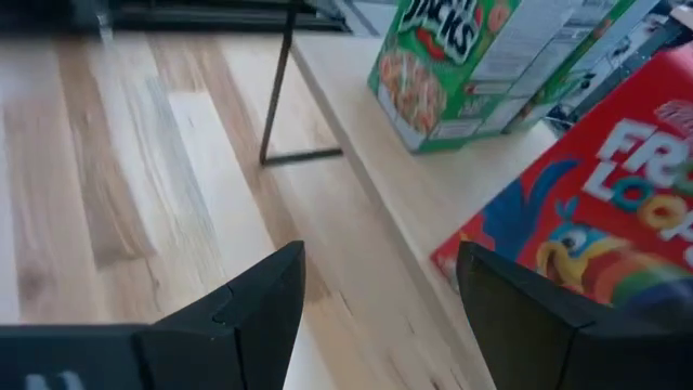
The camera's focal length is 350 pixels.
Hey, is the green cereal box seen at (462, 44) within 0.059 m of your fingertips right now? No.
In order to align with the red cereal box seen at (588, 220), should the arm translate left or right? Right.
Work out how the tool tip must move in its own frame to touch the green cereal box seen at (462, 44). 0.045 m right / 0.066 m up / 0.096 m forward.
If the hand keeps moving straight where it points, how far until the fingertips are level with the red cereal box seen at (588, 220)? Around 0.008 m.
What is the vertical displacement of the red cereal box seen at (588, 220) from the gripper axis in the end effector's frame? 0.009 m up.
